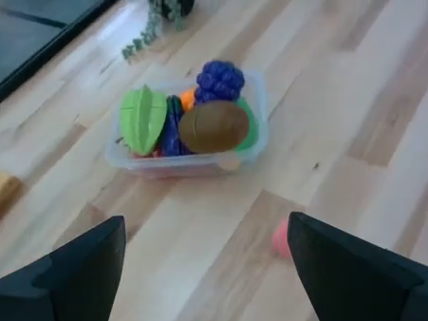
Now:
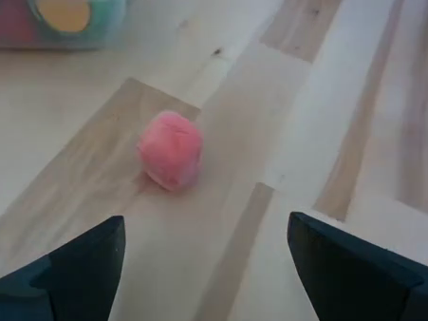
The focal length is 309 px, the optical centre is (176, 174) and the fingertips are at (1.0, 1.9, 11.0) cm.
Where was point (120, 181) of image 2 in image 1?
[262, 255]
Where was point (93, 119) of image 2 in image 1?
[244, 217]
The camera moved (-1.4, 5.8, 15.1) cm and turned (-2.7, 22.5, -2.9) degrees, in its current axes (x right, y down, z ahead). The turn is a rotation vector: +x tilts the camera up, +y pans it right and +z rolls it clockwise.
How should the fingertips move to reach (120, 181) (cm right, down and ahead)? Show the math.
In image 1: (262, 255)
Lens distortion: small
Corrected for the turn = (262, 255) rotated by (2.7, -22.5, 2.9) degrees = (134, 239)
Shift in y = 239 - 181 = 58 px
Pixels from centre = 239 - 174 = 65 px
Depth = (focal length * move down - pixels from centre * move ahead) / shift = (309 * 5.8 - 65 * 15.1) / 58 = (1792.2 - 981.5) / 58 = 810.7 / 58 = 14.0 cm
Right of the camera = (x - centre x) * depth / focal length = (120 - 176) * 14.0 / 309 = -2.5 cm
Down from the camera = (y - centre y) * depth / focal length = (181 - 174) * 14.0 / 309 = 0.3 cm
Offset = (right, down, depth) - fingertips = (-2.5, 0.3, 14.0) - (1.0, 1.9, 11.0) = (-3.5, -1.6, 3.0) cm
Is that point where the fingertips would close? no
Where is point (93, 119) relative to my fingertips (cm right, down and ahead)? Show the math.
In image 1: (244, 217)
Lens distortion: small
Corrected for the turn = (244, 217) rotated by (2.7, -22.5, 2.9) degrees = (119, 202)
Shift in y = 202 - 119 = 83 px
Pixels from centre = 202 - 174 = 28 px
Depth = (focal length * move down - pixels from centre * move ahead) / shift = (309 * 5.8 - 28 * 15.1) / 83 = (1792.2 - 422.8) / 83 = 1369.4 / 83 = 16.5 cm
Right of the camera = (x - centre x) * depth / focal length = (93 - 176) * 16.5 / 309 = -4.4 cm
Down from the camera = (y - centre y) * depth / focal length = (119 - 174) * 16.5 / 309 = -2.9 cm
Offset = (right, down, depth) - fingertips = (-4.4, -2.9, 16.5) - (1.0, 1.9, 11.0) = (-5.4, -4.8, 5.5) cm
Is that point where the fingertips would close? no
